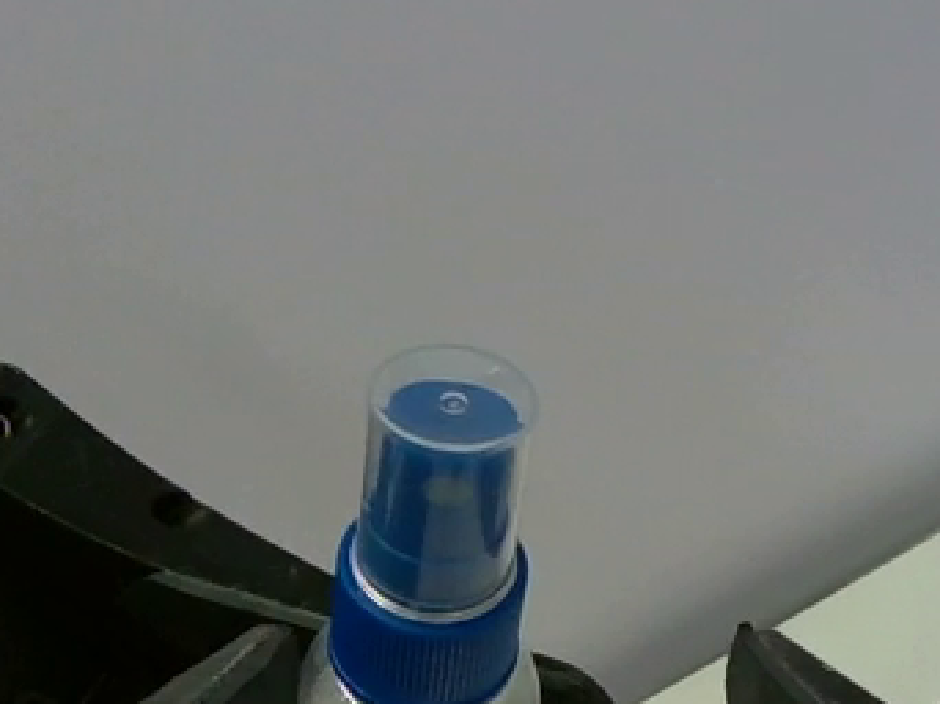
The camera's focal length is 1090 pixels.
sideways offset of the blue-capped bottle from fingertips ... left 0.9cm
